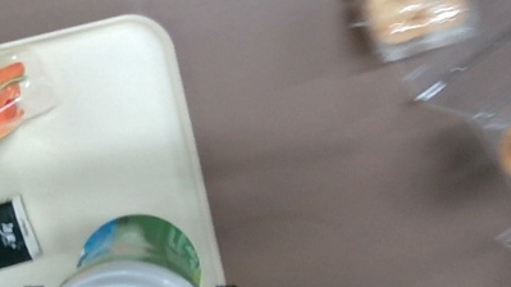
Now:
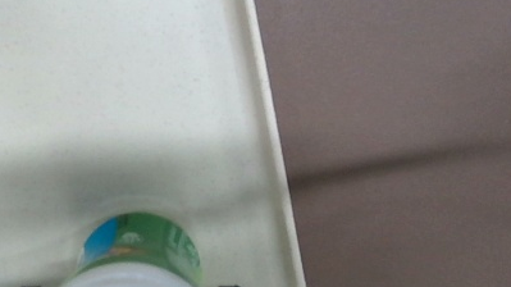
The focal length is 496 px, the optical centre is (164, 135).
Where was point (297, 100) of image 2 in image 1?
[211, 157]
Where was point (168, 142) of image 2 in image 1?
[150, 178]
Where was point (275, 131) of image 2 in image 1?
[201, 172]
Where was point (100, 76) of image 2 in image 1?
[117, 147]
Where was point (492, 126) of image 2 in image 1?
[304, 168]
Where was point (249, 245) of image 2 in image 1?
[189, 226]
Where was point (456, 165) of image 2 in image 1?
[288, 187]
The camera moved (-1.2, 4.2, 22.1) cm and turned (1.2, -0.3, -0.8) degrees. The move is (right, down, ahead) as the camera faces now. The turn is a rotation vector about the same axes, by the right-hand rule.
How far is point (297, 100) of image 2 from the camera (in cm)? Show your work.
Match in image 1: (211, 157)
Lens distortion: small
Without the rotation = (211, 157) rotated by (-1.2, 0.3, 0.8) degrees = (213, 168)
Shift in x = 213 - 297 = -84 px
Pixels from centre = 213 - 164 = 49 px
Depth = (focal length * move right - pixels from centre * move ahead) / shift = (496 * (-1.2) - 49 * 22.1) / (-84) = (-595.2 - 1082.9) / (-84) = -1678.1 / (-84) = 20.0 cm
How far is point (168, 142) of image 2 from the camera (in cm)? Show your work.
Match in image 1: (150, 178)
Lens distortion: small
Without the rotation = (150, 178) rotated by (-1.2, 0.3, 0.8) degrees = (152, 188)
Shift in y = 188 - 142 = 46 px
Pixels from centre = 188 - 135 = 53 px
Depth = (focal length * move down - pixels from centre * move ahead) / shift = (496 * 4.2 - 53 * 22.1) / 46 = (2083.2 - 1171.3) / 46 = 911.9 / 46 = 19.8 cm
